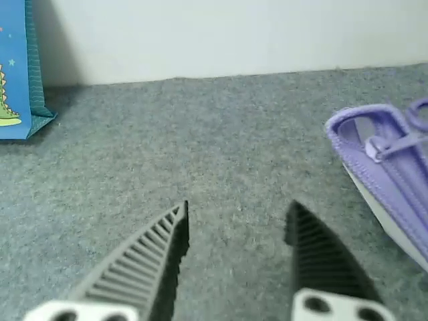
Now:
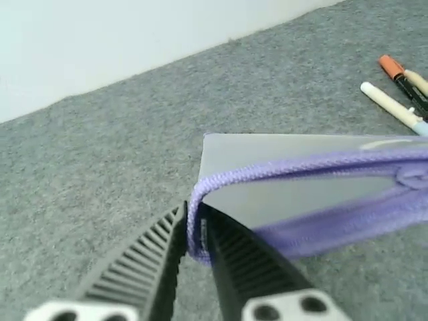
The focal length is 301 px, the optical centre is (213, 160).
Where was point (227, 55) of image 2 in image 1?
[330, 81]
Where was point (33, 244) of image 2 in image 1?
[127, 187]
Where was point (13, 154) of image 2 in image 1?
[126, 110]
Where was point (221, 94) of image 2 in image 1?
[314, 115]
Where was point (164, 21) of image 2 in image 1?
[284, 36]
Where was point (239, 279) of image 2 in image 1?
on the gripper
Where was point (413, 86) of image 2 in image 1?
out of view
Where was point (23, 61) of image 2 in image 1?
[157, 38]
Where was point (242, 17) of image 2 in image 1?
[356, 50]
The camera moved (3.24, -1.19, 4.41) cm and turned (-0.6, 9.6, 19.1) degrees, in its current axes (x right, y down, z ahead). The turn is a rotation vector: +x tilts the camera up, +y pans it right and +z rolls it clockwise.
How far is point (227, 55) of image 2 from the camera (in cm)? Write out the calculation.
Same point in image 1: (330, 81)
Lens distortion: small
Without the rotation = (330, 81) rotated by (0.6, -9.6, -19.1) degrees = (245, 56)
Disparity in x = 245 - 227 = 18 px
Pixels from centre = 245 - 213 = 32 px
Depth = (focal length * move right - pixels from centre * move ahead) / disparity = (301 * 3.24 - 32 * 4.41) / 18 = (975.24 - 141.12) / 18 = 834.12 / 18 = 46.3 cm
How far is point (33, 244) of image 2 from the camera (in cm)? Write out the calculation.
Same point in image 1: (127, 187)
Lens distortion: small
Without the rotation = (127, 187) rotated by (0.6, -9.6, -19.1) degrees = (85, 222)
Disparity in x = 85 - 33 = 52 px
Pixels from centre = 85 - 213 = -128 px
Depth = (focal length * move right - pixels from centre * move ahead) / disparity = (301 * 3.24 - (-128) * 4.41) / 52 = (975.24 - (-564.48)) / 52 = 1539.72 / 52 = 29.6 cm
